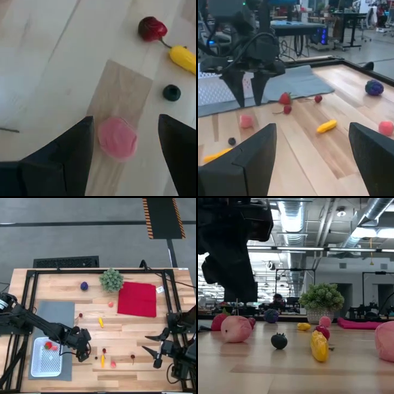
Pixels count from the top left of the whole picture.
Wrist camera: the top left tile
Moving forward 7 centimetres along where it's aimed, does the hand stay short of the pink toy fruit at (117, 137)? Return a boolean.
false
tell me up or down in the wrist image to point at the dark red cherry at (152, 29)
up
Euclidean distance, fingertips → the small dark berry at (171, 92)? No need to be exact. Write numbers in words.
eight centimetres
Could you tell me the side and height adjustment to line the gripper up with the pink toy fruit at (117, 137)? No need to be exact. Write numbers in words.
zero centimetres to the left, three centimetres down
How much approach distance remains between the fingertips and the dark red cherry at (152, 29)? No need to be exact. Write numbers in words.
eight centimetres
